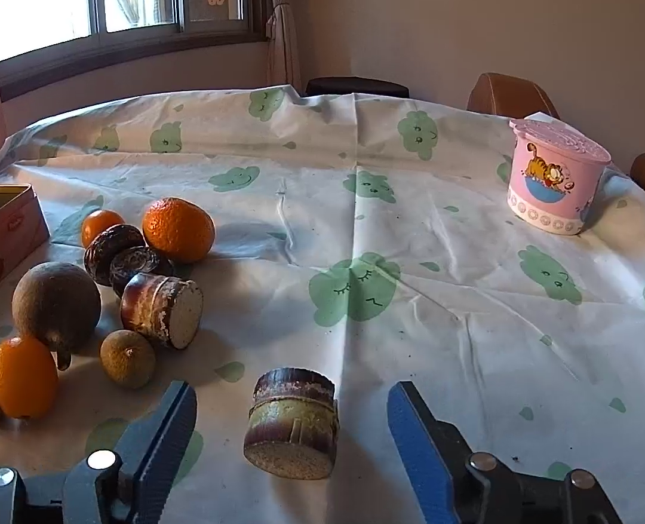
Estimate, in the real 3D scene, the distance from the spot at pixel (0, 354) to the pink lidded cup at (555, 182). Roughly 39.3 cm.
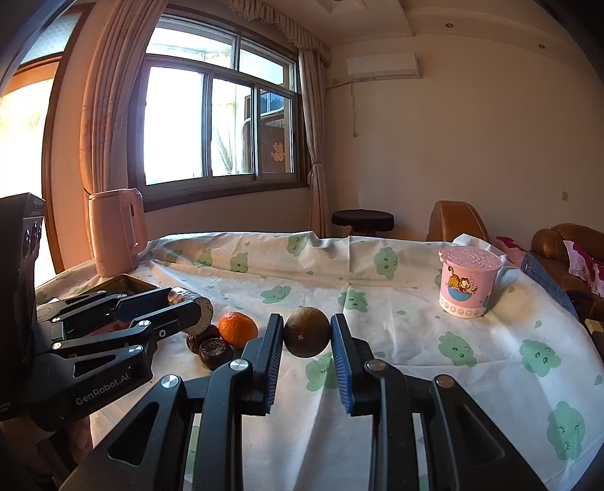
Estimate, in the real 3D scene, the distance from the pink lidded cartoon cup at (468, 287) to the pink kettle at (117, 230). Roughly 72.2 cm.
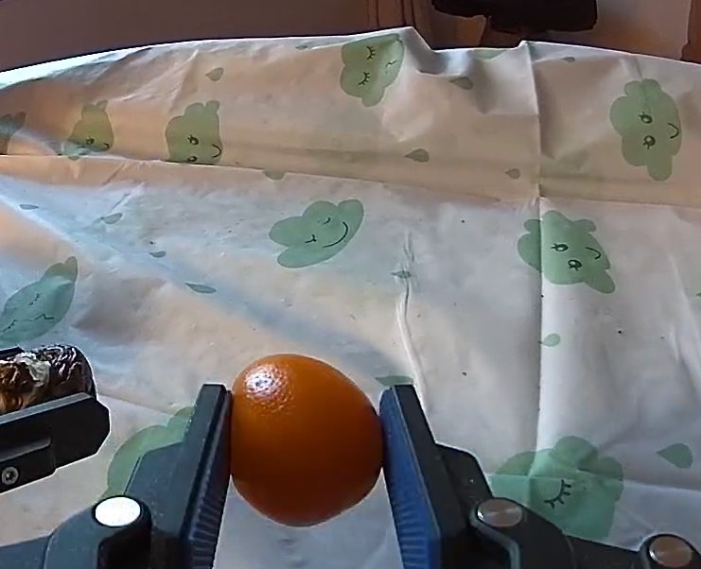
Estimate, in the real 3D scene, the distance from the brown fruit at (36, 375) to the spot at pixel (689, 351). Roughly 23.5 cm.
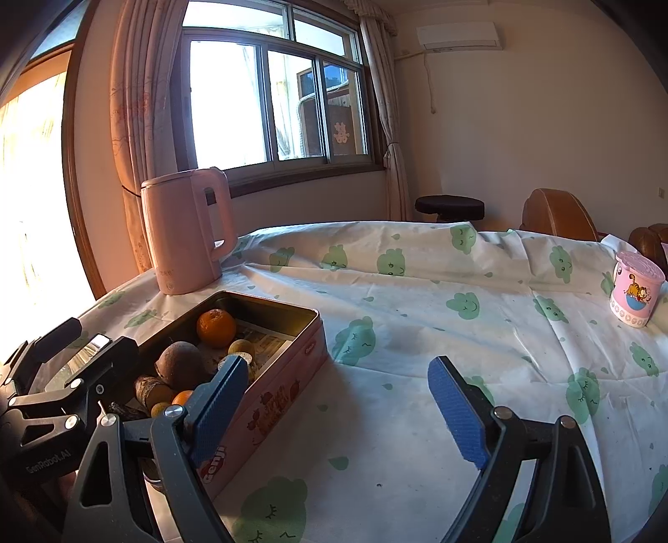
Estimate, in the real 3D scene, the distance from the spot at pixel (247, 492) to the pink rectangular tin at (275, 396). Roughly 7.7 cm.
